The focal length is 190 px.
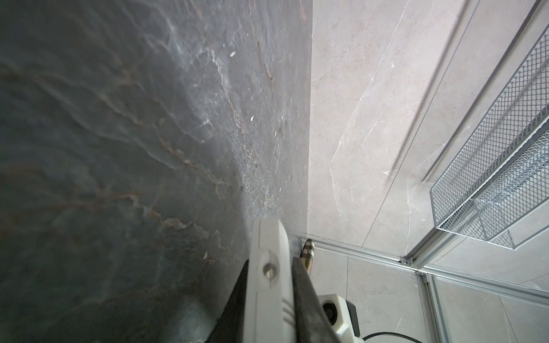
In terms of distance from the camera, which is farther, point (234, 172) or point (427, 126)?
point (427, 126)

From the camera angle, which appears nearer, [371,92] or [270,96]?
[270,96]

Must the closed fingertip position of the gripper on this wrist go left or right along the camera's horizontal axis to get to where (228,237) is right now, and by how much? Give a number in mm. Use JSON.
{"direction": "left", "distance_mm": 27}

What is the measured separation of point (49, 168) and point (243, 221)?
4.18 inches

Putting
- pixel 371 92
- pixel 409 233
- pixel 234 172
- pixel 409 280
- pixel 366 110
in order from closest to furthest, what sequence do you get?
pixel 234 172 → pixel 371 92 → pixel 366 110 → pixel 409 233 → pixel 409 280

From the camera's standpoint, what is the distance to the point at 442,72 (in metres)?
0.324

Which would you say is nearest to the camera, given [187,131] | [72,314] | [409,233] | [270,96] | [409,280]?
[72,314]

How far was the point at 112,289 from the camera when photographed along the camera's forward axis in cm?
5.3

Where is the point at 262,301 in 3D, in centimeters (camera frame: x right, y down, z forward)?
(-0.4, 4.3, 6.4)

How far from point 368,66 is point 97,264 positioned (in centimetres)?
41.4

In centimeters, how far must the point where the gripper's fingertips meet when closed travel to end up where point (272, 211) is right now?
11.5

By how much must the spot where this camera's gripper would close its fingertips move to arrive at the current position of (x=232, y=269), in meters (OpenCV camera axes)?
(-0.027, 0.015, 0.032)

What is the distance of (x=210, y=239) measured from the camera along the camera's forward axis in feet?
0.317

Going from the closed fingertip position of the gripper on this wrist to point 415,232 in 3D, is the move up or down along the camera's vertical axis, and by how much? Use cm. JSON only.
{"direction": "down", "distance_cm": 16.5}

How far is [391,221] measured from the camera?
2.076 feet

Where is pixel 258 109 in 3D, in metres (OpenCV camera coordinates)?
(-0.011, -0.035, 0.136)

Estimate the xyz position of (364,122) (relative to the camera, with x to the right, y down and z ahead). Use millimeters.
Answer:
(200, -83, 423)

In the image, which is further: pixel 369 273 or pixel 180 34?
pixel 369 273

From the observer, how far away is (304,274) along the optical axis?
3.36 inches

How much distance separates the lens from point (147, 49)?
54mm

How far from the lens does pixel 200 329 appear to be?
98 millimetres

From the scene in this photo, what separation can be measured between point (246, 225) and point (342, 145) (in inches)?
15.72

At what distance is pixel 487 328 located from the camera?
2.063 feet

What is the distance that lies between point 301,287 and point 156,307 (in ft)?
0.176

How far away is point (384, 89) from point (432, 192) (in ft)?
0.912

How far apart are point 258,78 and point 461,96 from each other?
0.407 metres

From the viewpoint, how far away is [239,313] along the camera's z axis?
0.068 m
